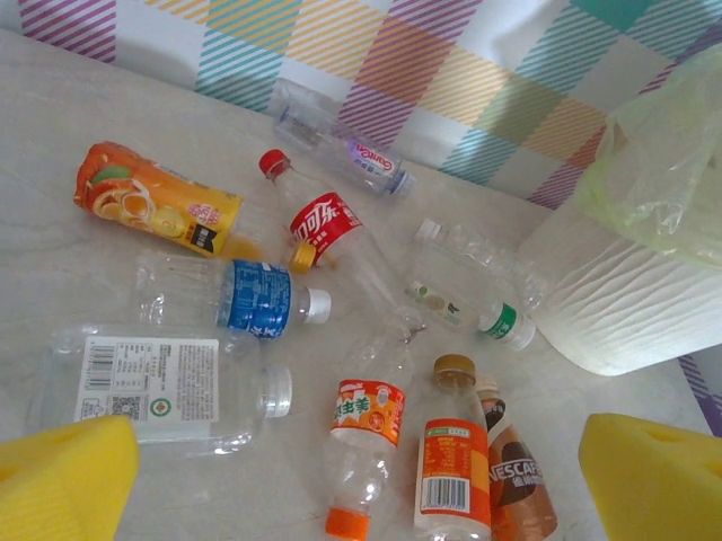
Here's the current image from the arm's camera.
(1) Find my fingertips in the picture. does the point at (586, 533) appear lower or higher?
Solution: lower
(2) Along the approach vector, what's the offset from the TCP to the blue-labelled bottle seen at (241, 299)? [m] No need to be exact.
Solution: 0.23
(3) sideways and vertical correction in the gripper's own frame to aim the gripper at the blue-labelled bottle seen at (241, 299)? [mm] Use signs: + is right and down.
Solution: (-86, 95)
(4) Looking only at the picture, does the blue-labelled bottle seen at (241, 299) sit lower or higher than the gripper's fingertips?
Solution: higher
